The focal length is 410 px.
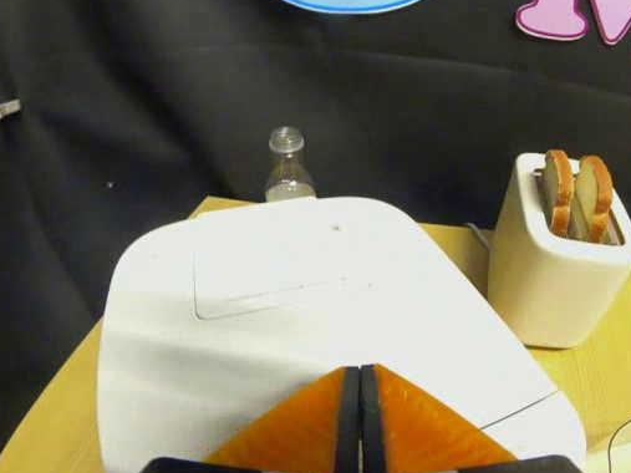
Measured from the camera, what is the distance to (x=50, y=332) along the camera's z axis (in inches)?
28.41

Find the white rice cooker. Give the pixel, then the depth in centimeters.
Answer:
[299,319], 21.9 centimeters

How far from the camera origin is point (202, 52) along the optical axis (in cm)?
50.3

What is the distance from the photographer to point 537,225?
323mm

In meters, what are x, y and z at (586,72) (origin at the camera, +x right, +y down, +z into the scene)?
(0.388, -0.256, 0.427)

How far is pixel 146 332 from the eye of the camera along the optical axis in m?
0.215

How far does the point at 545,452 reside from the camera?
0.411 ft

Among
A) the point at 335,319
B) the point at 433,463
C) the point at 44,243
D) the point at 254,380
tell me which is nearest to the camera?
the point at 433,463

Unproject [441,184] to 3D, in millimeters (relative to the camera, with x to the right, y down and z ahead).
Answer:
(192, -88, 583)

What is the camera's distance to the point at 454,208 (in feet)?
1.981

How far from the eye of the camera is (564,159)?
329mm

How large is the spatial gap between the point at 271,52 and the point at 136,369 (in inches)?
18.92

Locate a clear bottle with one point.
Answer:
(288, 169)

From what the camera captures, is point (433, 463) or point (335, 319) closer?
point (433, 463)

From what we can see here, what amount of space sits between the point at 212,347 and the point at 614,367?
419 mm

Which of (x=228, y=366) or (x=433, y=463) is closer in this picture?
(x=433, y=463)

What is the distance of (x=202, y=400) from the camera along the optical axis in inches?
7.05

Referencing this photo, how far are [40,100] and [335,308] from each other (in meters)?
0.690

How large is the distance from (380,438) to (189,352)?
13.5 centimetres
